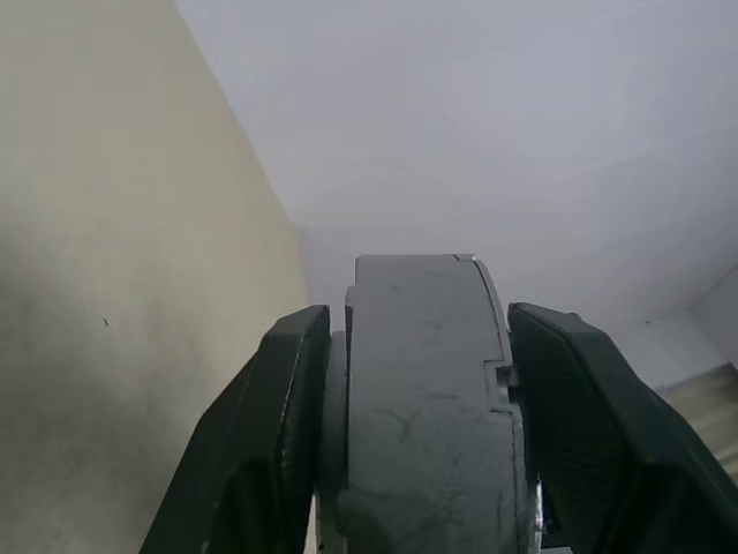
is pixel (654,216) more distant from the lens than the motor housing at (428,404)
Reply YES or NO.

YES

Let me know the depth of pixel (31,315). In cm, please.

That's 13.7 cm.

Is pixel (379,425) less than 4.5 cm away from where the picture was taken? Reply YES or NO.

NO

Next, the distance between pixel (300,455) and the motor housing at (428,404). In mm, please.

22 mm or so.

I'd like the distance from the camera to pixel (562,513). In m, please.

That's 0.070 m.

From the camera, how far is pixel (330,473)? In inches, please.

About 2.9 in from the camera.

